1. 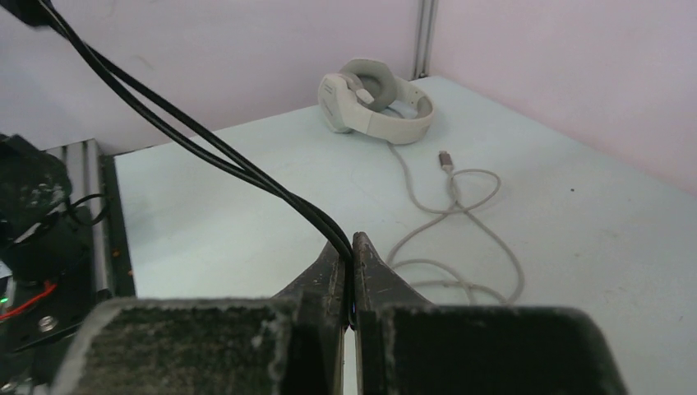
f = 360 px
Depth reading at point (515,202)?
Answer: 49 centimetres
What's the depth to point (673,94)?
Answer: 49 centimetres
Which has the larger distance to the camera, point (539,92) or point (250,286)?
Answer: Point (539,92)
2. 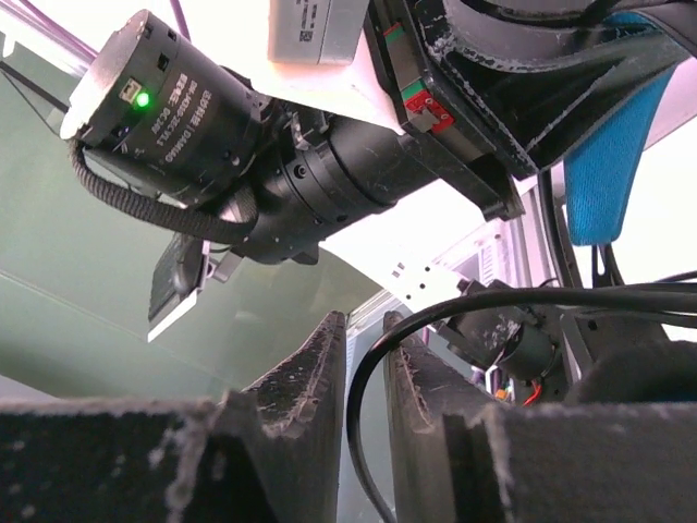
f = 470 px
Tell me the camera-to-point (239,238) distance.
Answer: 21 centimetres
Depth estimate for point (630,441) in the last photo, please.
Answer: 3 centimetres
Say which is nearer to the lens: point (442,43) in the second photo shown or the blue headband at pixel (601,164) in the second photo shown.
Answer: Point (442,43) in the second photo shown
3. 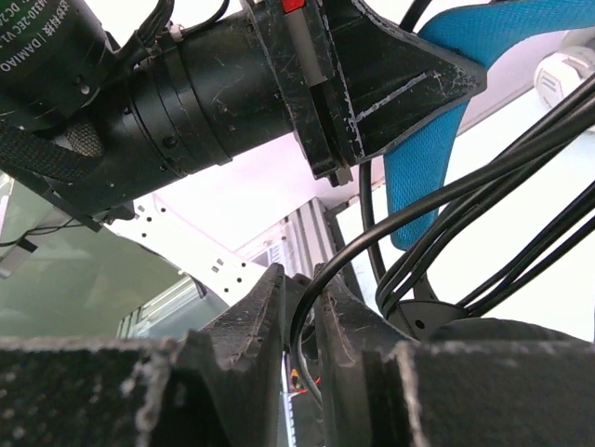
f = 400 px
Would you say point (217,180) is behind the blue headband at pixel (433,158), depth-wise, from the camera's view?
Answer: Yes
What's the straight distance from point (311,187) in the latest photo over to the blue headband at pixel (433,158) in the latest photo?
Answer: 58 centimetres
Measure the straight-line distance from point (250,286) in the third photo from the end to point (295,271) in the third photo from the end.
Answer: 5 centimetres
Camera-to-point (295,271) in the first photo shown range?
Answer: 40 centimetres
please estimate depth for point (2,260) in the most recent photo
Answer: 71 centimetres
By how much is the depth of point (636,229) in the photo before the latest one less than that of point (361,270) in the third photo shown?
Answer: 9 centimetres
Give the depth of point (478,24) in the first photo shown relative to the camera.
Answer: 72 centimetres
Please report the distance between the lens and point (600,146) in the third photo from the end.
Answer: 59 centimetres
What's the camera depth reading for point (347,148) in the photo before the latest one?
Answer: 18 centimetres
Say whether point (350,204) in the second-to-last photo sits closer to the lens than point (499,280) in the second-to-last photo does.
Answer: Yes
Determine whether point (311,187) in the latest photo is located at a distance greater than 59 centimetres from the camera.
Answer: Yes
